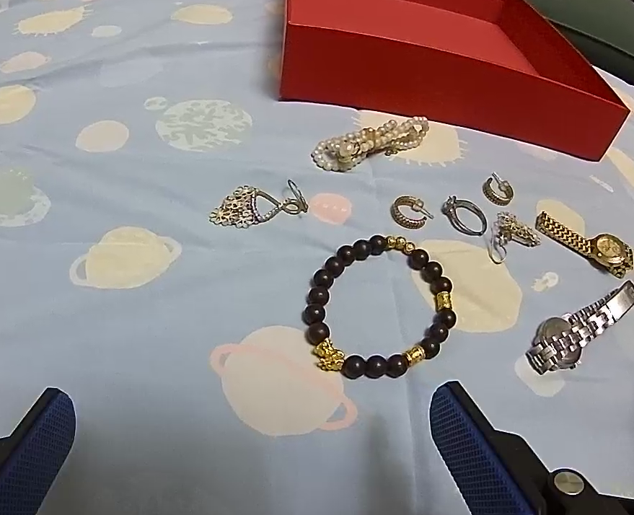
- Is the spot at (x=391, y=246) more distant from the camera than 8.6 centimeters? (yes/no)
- Yes
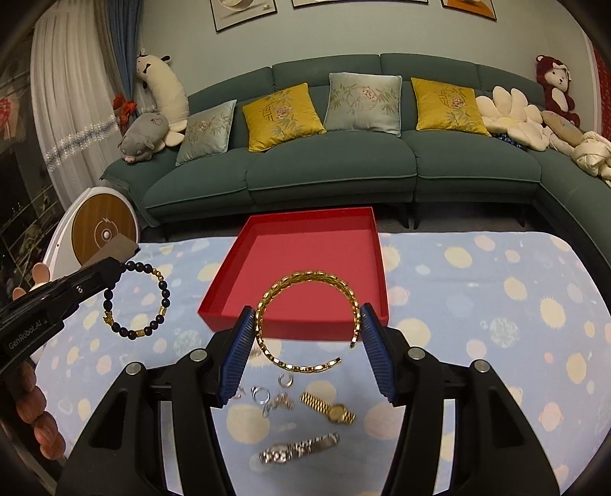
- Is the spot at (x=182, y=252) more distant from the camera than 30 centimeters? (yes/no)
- Yes
